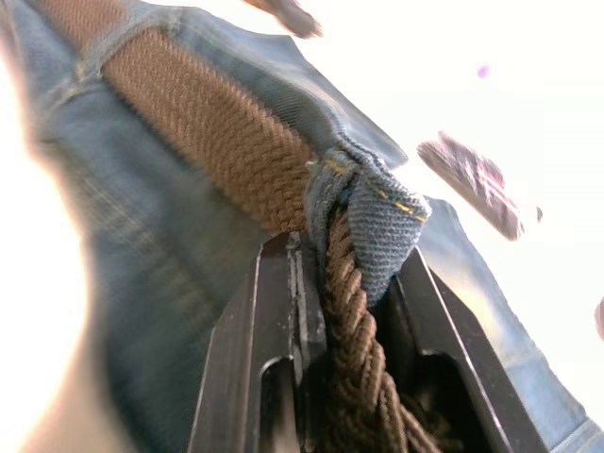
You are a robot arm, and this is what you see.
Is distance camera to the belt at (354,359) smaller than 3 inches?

Yes

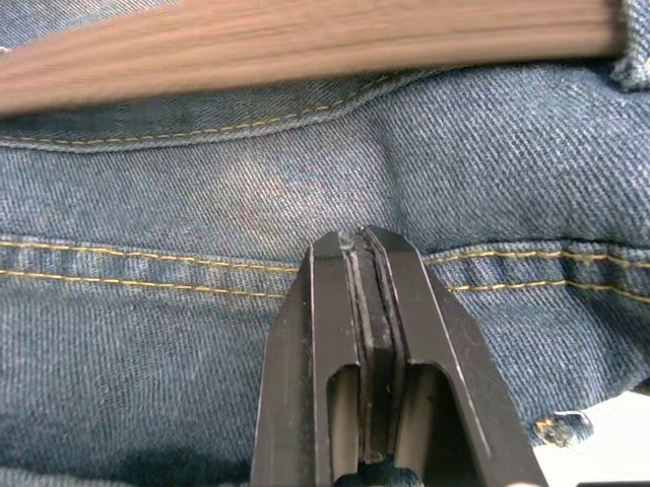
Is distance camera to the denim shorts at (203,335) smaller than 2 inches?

No

